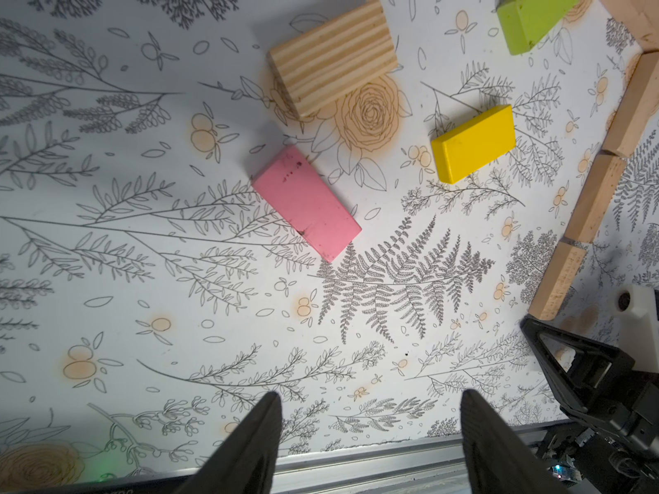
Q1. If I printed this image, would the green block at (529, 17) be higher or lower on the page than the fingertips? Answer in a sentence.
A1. In the image, the green block at (529, 17) appears higher than the fingertips.

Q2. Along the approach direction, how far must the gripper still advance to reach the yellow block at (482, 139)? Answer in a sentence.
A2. The yellow block at (482, 139) lies ahead of the gripper tips, along the gripper axis, by 13.1 centimeters.

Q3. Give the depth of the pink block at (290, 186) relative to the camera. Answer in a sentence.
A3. Looking through the camera, the pink block at (290, 186) is about 14.4 centimeters away.

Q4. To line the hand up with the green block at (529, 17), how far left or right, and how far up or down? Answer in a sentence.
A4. The alignment correction needed for the green block at (529, 17) in the end effector's frame is 9.8 centimeters to the right and 12.8 centimeters up.

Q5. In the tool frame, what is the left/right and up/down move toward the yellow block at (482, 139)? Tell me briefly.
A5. Go 7.6 centimeters to the right and 6.4 centimeters up.

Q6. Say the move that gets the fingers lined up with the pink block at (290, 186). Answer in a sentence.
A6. In its own frame, the gripper should go toward the pink block at (290, 186) by 4.0 centimeters to the left and 4.9 centimeters up.

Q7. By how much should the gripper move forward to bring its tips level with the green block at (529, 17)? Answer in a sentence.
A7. The forward offset of the green block at (529, 17) from the gripper's fingertips along the gripper's axis is 14.6 centimeters.

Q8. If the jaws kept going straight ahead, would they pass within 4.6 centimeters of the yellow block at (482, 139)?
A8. No.

